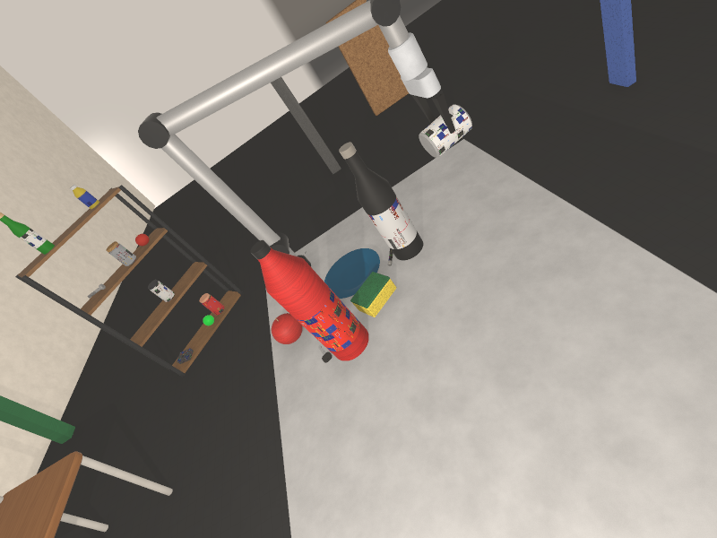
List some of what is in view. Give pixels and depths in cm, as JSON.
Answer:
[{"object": "bottle", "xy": [311, 302], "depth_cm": 68.8}, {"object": "sponge", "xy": [374, 294], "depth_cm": 83.2}, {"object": "plate", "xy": [351, 272], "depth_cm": 98.6}]

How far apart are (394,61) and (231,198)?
48.0cm

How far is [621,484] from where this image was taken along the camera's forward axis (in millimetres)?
458

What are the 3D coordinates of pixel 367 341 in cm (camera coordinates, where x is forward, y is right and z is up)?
(80.7, 2.0, -15.1)

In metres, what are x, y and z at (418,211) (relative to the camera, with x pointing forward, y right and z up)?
(1.019, 0.158, 0.153)

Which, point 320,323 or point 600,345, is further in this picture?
point 320,323

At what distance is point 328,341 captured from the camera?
0.76m

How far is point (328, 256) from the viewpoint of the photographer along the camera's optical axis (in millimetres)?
1094

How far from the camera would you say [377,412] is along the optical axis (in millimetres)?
687

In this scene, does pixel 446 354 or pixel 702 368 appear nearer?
pixel 702 368

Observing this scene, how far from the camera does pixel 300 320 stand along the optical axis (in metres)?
0.72

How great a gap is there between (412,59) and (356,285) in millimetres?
509

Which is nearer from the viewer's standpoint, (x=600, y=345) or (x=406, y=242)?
(x=600, y=345)

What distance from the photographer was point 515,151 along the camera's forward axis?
2034 mm

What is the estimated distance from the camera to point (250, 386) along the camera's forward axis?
6.209 ft

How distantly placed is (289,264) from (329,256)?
0.43 meters

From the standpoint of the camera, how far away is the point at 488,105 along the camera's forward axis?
2.49 m

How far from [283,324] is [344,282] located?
0.616ft
